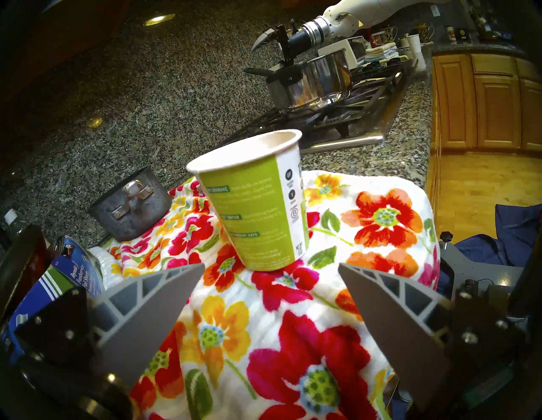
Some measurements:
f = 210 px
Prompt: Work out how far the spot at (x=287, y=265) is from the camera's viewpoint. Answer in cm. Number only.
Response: 16.8

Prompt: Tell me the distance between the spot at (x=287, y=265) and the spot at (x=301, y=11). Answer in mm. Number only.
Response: 1483

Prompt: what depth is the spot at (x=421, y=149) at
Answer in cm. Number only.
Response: 23.9

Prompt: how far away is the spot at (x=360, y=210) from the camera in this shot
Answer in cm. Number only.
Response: 18.7

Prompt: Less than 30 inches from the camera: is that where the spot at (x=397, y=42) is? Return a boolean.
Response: false

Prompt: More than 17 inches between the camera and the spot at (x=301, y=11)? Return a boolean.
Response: true

